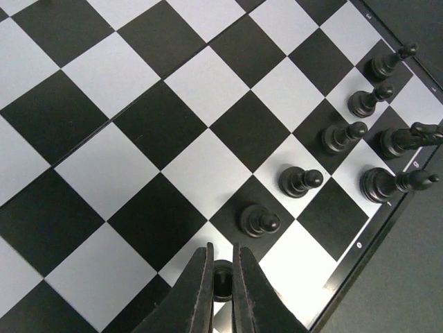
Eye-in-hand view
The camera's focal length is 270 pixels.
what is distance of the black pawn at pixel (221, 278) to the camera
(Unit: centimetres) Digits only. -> 10.0
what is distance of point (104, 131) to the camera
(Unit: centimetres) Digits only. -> 12.1
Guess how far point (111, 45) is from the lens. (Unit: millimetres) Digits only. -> 128
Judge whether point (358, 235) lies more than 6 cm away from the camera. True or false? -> True.
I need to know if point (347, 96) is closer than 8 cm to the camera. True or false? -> False.
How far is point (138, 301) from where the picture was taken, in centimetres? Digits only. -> 11.3
